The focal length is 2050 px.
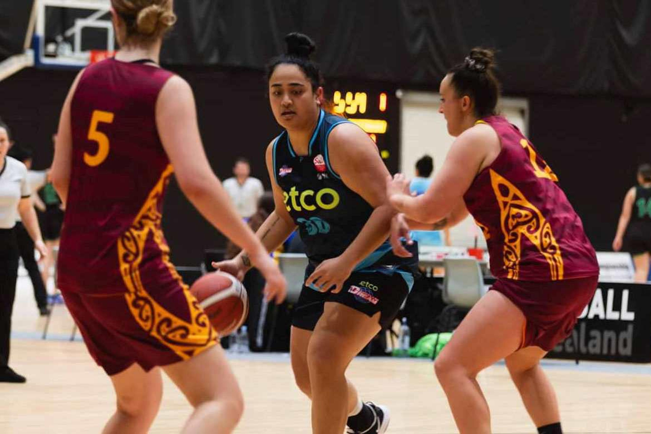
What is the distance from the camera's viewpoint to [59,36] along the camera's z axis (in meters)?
29.8

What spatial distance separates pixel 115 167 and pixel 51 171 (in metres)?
0.67

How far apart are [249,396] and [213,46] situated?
17.2m

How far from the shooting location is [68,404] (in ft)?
43.6

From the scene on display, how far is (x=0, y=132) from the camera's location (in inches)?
571

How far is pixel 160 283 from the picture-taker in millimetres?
5941

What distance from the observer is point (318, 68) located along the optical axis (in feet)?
29.2

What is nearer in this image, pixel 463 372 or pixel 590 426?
pixel 463 372

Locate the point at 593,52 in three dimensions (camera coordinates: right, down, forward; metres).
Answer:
(4.37, -2.68, 33.50)

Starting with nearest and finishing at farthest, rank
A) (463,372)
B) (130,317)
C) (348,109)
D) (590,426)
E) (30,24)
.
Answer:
(130,317)
(463,372)
(590,426)
(348,109)
(30,24)

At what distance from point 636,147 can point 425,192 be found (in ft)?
98.8

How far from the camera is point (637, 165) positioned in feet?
123

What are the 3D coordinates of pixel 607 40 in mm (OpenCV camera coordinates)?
(4604, -2873, 33500)

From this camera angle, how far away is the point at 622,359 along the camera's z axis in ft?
60.2

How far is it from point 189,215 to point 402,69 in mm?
4167

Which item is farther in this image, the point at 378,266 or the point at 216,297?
the point at 378,266

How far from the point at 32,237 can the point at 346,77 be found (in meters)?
17.6

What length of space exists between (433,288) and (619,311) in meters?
2.75

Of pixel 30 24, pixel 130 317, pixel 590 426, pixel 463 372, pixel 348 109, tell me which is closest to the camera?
pixel 130 317

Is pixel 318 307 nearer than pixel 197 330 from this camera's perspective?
No

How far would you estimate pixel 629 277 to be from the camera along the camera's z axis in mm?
22500

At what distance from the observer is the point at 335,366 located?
845cm

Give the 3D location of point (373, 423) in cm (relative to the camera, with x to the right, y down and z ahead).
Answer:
(23, 99, 981)
